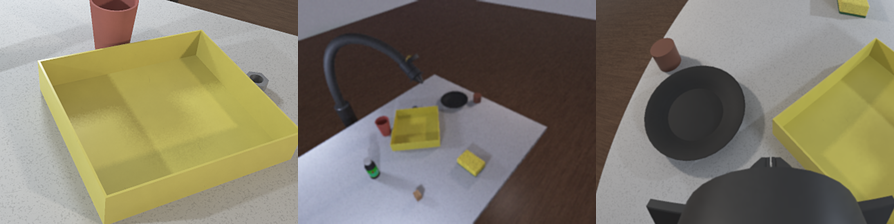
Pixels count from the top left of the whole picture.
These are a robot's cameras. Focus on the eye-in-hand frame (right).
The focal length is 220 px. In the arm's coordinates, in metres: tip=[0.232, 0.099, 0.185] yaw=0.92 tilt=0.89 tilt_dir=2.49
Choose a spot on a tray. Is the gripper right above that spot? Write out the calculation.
Tray: pixel (877, 135)
Where the gripper would land if lowered straight down: (770, 193)
Error right in the picture ≈ 0.166 m
Error up in the picture ≈ 0.075 m
Picture right, in the arm's axes = (cos(yaw), sin(yaw)) = (cos(0.92), sin(0.92)) = (0.606, 0.796)
Picture up, in the arm's axes = (-sin(yaw), cos(yaw)) = (-0.796, 0.606)
Move = error right × picture right + error up × picture up = 0.166 × (0.606, 0.796) + 0.075 × (-0.796, 0.606) = (0.041, 0.178) m
New position = tip + move = (0.232, 0.099) + (0.041, 0.178) = (0.273, 0.277) m
Length of the move = √(0.041² + 0.178²) = 0.183 m
Lined up (within 0.02 m)? 0.183 ≥ 0.02, so no
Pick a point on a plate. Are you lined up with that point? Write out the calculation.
Plate: pixel (694, 112)
Where the gripper would land if lowered straight down: (770, 193)
Error right in the picture ≈ -0.118 m
Error up in the picture ≈ 0.119 m
Picture right, in the arm's axes = (cos(yaw), sin(yaw)) = (cos(0.92), sin(0.92)) = (0.606, 0.796)
Picture up, in the arm's axes = (-sin(yaw), cos(yaw)) = (-0.796, 0.606)
Move = error right × picture right + error up × picture up = -0.118 × (0.606, 0.796) + 0.119 × (-0.796, 0.606) = (-0.166, -0.022) m
New position = tip + move = (0.232, 0.099) + (-0.166, -0.022) = (0.066, 0.077) m
Length of the move = √((-0.166)² + (-0.022)²) = 0.167 m
Lined up (within 0.02 m)? 0.167 ≥ 0.02, so no
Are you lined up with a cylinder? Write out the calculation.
Cylinder: pixel (665, 54)
Where the gripper would land if lowered straight down: (770, 193)
Error right in the picture ≈ -0.179 m
Error up in the picture ≈ 0.210 m
Picture right, in the arm's axes = (cos(yaw), sin(yaw)) = (cos(0.92), sin(0.92)) = (0.606, 0.796)
Picture up, in the arm's axes = (-sin(yaw), cos(yaw)) = (-0.796, 0.606)
Move = error right × picture right + error up × picture up = -0.179 × (0.606, 0.796) + 0.210 × (-0.796, 0.606) = (-0.276, -0.015) m
New position = tip + move = (0.232, 0.099) + (-0.276, -0.015) = (-0.044, 0.084) m
Length of the move = √((-0.276)² + (-0.015)²) = 0.276 m
Lined up (within 0.02 m)? 0.276 ≥ 0.02, so no
